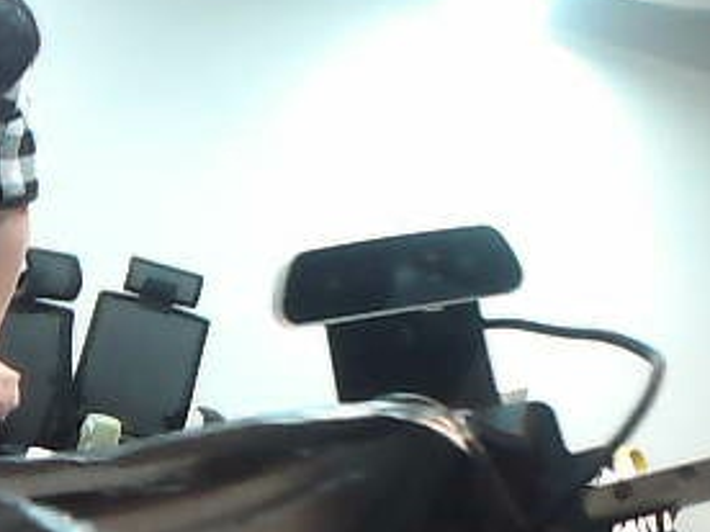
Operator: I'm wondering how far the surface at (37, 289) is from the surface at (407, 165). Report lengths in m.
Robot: 1.98 meters
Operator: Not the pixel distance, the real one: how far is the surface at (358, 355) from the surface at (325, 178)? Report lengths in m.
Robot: 5.00 meters
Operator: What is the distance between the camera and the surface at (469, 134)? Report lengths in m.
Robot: 5.26 meters
